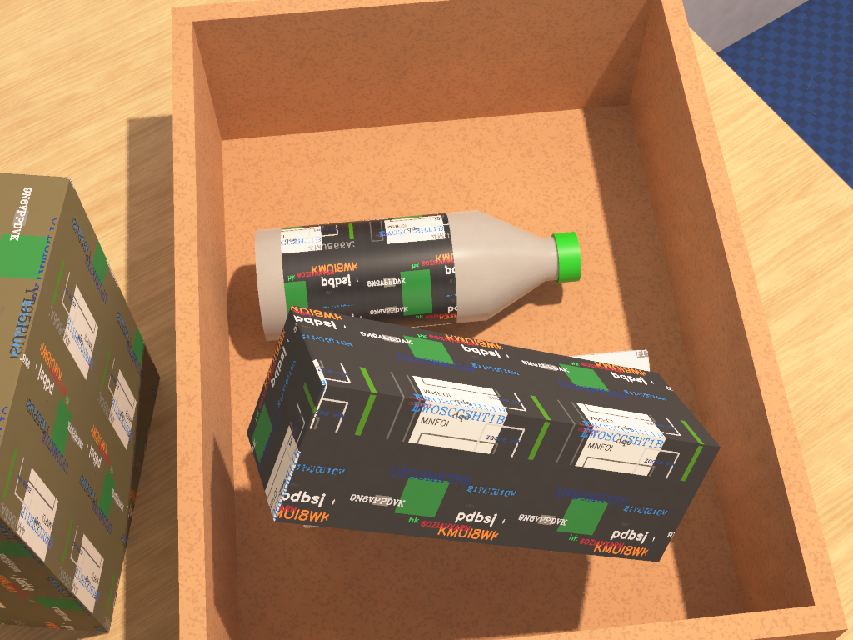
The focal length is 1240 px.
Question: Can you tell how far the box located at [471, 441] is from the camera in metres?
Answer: approximately 0.523 metres

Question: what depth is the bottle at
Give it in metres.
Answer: approximately 0.710 metres

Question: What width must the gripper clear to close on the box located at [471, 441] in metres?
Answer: approximately 0.092 metres

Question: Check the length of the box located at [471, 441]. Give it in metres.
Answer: approximately 0.207 metres

